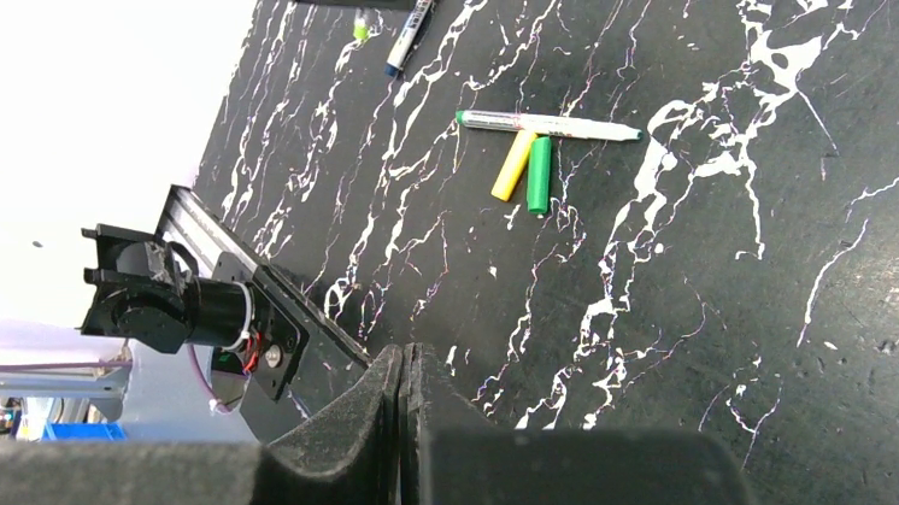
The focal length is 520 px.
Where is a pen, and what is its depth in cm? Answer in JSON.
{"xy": [476, 119], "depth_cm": 33.4}
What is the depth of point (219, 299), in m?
0.459
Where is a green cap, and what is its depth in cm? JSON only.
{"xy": [540, 156], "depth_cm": 29.4}
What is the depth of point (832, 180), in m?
0.206
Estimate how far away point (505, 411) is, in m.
0.292
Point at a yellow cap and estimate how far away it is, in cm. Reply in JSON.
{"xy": [512, 169], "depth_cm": 30.7}
